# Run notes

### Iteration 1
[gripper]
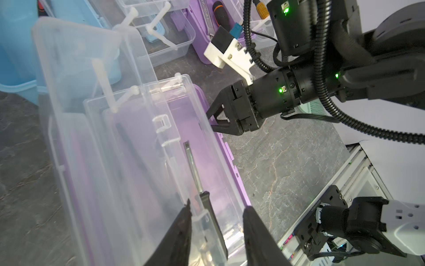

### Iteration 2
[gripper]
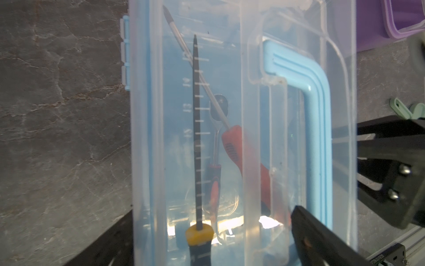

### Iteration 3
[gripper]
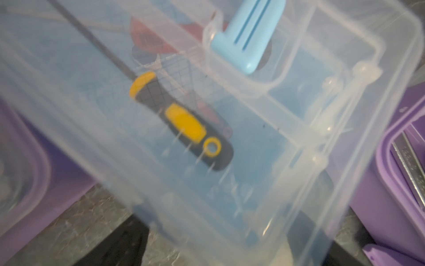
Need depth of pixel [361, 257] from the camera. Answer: I'd say 17.1 cm.
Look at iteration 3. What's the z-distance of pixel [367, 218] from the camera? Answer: 17.1 cm from the camera.
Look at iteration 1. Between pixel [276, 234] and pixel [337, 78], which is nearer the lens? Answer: It's pixel [337, 78].
